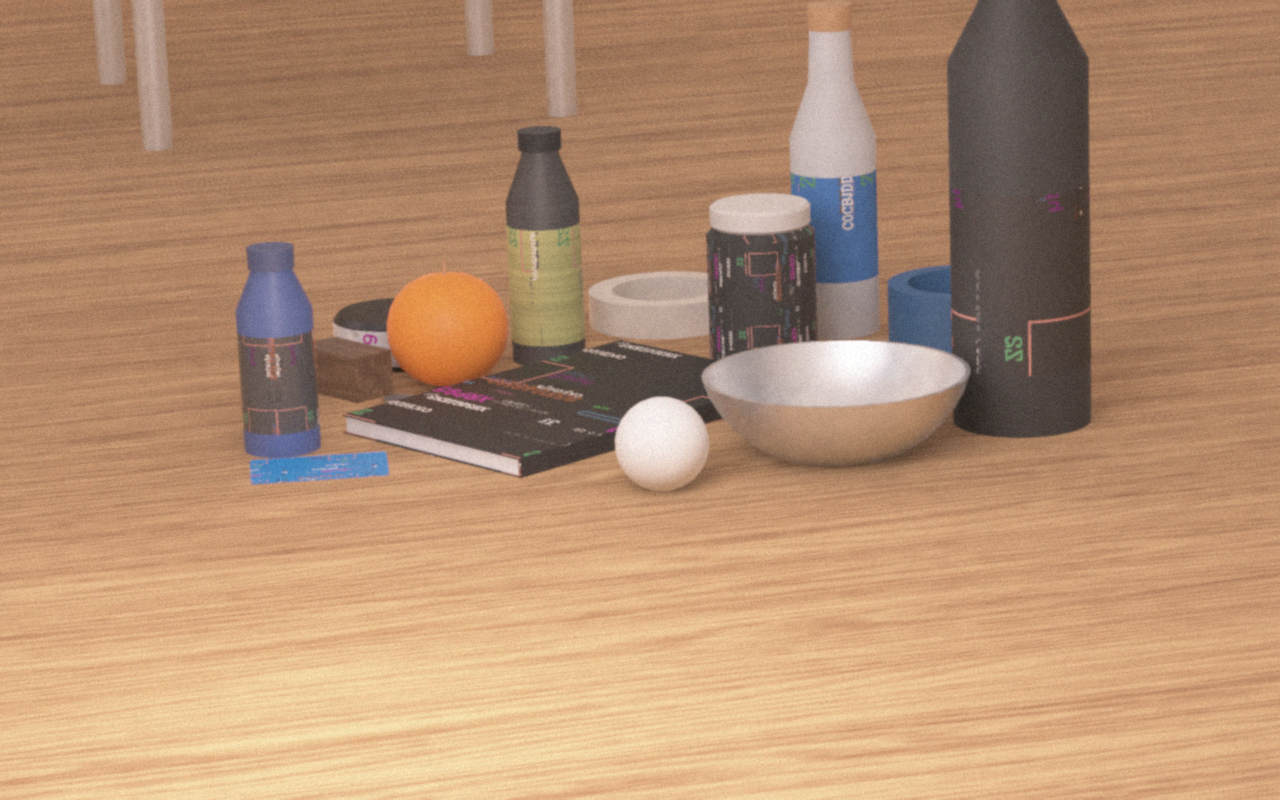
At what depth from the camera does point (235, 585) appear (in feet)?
6.88

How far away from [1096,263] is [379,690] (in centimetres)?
103.6

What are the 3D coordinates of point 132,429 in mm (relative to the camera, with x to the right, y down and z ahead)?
(-333, 19, 2436)

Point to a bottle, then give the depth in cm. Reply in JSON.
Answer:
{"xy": [544, 252], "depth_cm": 253.3}

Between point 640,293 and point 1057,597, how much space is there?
74.2 cm

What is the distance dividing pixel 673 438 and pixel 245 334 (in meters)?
0.30

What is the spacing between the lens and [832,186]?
2572mm

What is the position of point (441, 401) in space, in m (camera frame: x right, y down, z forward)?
(-0.130, 0.001, 2.426)

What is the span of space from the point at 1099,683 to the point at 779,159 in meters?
1.40

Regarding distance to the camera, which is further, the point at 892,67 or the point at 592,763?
the point at 892,67

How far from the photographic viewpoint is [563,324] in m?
2.55

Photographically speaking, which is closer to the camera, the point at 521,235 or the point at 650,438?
the point at 650,438

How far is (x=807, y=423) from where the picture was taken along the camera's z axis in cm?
223.5

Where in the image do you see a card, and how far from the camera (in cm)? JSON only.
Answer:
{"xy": [319, 467], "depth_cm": 232.6}

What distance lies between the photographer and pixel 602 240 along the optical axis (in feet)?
9.65

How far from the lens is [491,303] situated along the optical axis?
2492 mm

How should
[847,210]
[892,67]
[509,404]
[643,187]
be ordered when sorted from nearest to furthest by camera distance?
[509,404]
[847,210]
[643,187]
[892,67]

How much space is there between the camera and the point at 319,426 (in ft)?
7.79

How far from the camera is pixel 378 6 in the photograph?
13.722 ft
